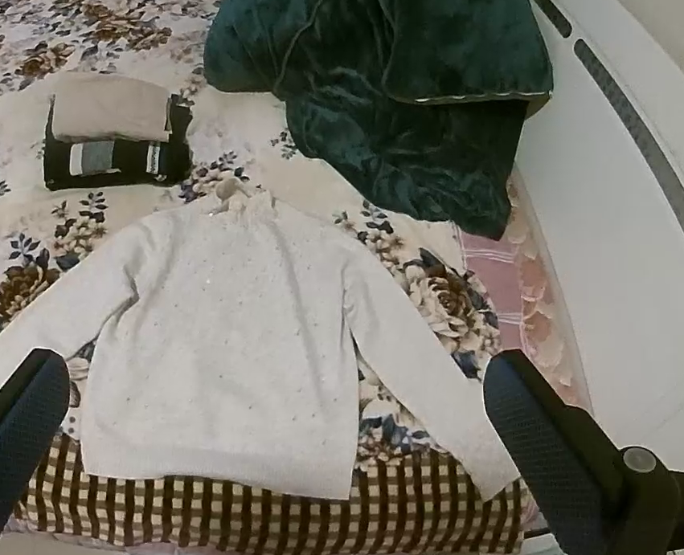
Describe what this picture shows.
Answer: A white long-sleeved top is laid flat on a floral bed cover between two dark gripper fingers, with folded clothes and a dark green velvety fabric nearby.
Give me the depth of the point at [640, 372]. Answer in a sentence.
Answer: It's roughly 71.7 cm from the lens.
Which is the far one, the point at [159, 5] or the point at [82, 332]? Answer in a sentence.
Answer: The more distant is the point at [159, 5].
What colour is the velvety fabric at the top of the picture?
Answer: dark green
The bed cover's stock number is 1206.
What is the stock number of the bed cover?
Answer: 1206
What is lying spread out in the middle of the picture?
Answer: a long-sleeved sweater
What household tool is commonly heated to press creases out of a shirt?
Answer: an iron
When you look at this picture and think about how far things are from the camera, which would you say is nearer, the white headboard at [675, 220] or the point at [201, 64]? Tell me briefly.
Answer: The white headboard at [675, 220].
